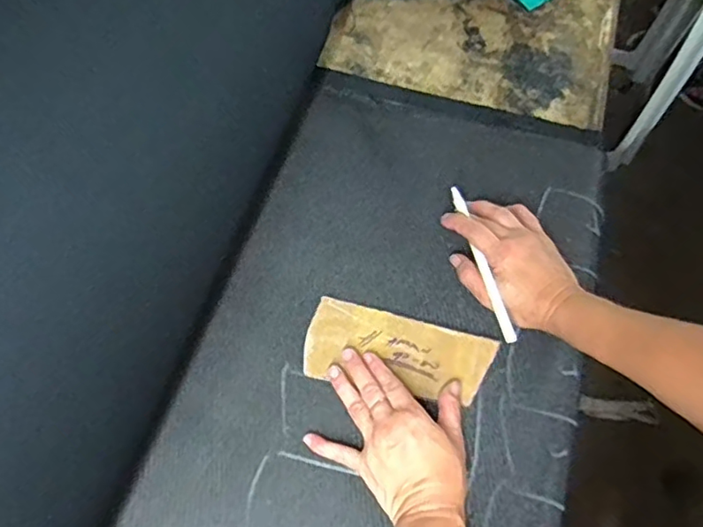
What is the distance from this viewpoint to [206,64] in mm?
503

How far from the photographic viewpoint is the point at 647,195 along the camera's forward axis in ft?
4.762

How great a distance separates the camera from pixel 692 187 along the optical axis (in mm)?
1470

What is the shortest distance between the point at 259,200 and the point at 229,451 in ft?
0.772

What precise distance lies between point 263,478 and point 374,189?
0.291 metres

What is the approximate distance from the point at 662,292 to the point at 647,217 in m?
0.184

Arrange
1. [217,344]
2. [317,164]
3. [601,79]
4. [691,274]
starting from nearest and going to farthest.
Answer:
[217,344] < [317,164] < [601,79] < [691,274]

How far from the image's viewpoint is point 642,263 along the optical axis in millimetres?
1431

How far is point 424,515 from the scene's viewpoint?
41.5 centimetres

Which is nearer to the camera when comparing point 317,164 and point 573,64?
point 317,164

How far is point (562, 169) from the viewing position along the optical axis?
0.597 meters

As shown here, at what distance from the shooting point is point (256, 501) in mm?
460

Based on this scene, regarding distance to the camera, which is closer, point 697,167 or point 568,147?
point 568,147

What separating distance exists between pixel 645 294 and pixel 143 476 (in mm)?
1301

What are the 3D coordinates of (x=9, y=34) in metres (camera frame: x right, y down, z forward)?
(-0.255, -0.171, 0.415)

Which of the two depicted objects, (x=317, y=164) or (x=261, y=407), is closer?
(x=261, y=407)

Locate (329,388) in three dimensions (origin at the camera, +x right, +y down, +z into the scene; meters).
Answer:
(-0.020, 0.109, 0.500)

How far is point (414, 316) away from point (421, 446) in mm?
128

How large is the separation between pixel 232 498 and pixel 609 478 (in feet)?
3.398

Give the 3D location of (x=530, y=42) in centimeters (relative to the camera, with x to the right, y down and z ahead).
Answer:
(20.3, -25.2, 67.0)

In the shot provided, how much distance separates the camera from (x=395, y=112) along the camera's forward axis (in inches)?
24.23

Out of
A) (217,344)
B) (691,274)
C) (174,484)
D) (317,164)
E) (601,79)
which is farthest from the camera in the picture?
(691,274)

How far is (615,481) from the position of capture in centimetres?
123.4
